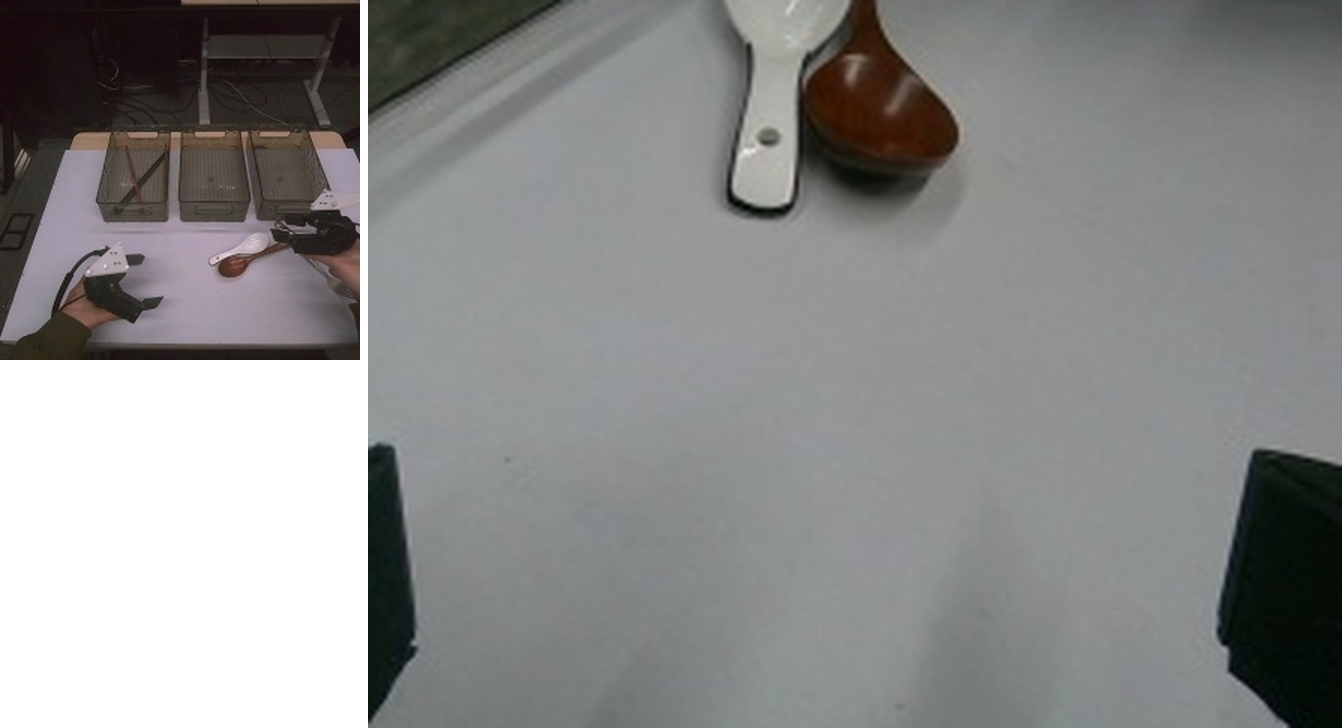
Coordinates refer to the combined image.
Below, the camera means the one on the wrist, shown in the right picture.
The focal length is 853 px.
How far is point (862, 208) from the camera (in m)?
0.22
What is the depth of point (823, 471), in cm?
16.3
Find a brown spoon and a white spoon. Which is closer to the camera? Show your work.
Brown spoon: pixel (877, 114), depth ~ 21.2 cm
White spoon: pixel (772, 71), depth ~ 23.4 cm
Depths: 21.2 < 23.4
Closer: brown spoon
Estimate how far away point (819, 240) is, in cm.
20.9
